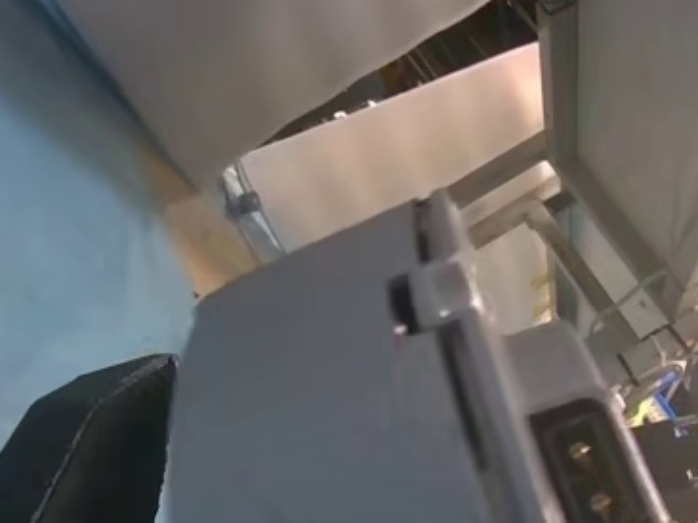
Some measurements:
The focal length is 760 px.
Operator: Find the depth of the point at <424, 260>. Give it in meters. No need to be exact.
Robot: 0.08 m.
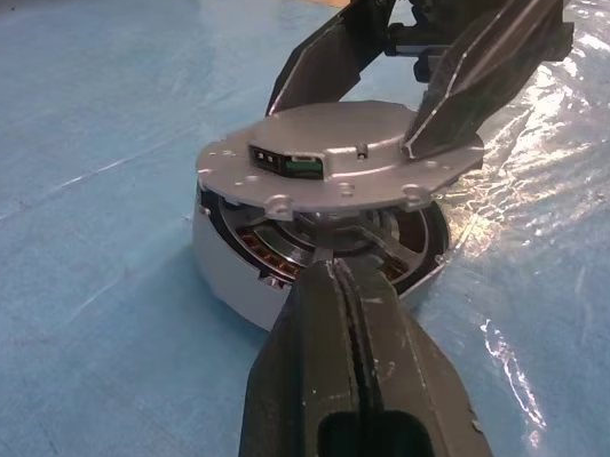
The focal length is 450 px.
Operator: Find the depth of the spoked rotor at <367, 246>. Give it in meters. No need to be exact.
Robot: 0.15 m.
